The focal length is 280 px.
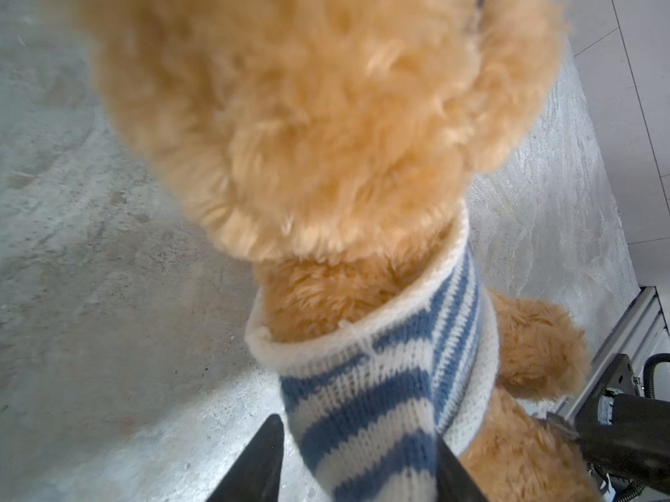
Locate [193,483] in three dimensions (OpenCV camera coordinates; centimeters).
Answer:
(-7.1, 11.0, 13.8)

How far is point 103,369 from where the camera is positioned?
131 millimetres

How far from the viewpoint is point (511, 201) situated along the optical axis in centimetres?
31.4

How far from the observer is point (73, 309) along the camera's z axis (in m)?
0.130

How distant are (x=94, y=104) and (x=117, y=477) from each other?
0.168 m

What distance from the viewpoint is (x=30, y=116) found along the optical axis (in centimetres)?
13.6

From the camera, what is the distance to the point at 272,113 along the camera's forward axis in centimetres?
5.4

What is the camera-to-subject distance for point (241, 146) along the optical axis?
0.057m

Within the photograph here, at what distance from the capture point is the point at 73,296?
13.1 centimetres

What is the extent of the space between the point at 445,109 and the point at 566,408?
0.391 meters

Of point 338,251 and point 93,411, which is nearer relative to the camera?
point 338,251

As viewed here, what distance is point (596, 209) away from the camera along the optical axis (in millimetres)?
425

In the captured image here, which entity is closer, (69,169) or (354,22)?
(354,22)

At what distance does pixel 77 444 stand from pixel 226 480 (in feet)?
0.360

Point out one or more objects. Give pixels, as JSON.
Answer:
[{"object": "striped sleeve", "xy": [373, 413]}]

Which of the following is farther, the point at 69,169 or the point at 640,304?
the point at 640,304

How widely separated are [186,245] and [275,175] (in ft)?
0.393

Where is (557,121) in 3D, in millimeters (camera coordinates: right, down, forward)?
(319, -173, 402)
